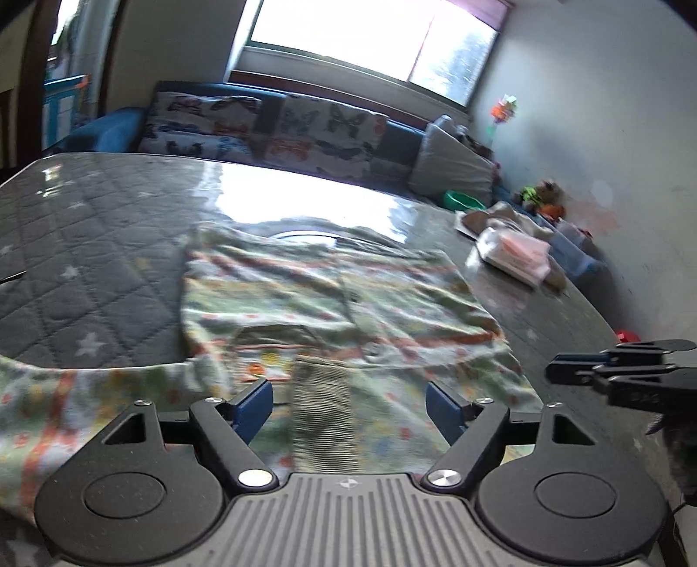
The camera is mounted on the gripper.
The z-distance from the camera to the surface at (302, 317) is 28.2 centimetres.
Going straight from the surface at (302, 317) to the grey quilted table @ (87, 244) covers 25.1 centimetres.
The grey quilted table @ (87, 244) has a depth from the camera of 25.5 centimetres.
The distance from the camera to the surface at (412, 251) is 45.2 centimetres.
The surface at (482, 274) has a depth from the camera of 48.3 centimetres.
